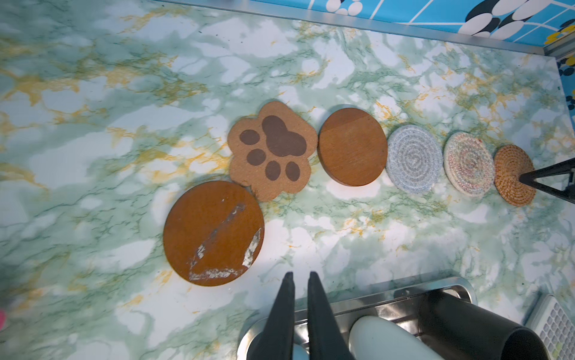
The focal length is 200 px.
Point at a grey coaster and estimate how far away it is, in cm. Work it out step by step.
Location: (414, 150)
Edges: (411, 193), (417, 126)
Span in the image = √((417 - 411)² + (193 - 126)²) = 67 px
Actual span ≈ 10.3 cm
Depth = focal length · actual span / span in the image = 200 · 10.3 / 67 = 30.7 cm
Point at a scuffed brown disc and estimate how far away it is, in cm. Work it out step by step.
Location: (214, 223)
Edges: (167, 217), (260, 248)
Span in the image = √((260 - 167)² + (248 - 217)²) = 98 px
Actual span ≈ 11.0 cm
Depth = focal length · actual span / span in the image = 200 · 11.0 / 98 = 22.4 cm
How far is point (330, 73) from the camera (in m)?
0.315
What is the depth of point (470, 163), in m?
0.350
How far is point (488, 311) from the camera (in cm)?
25.1
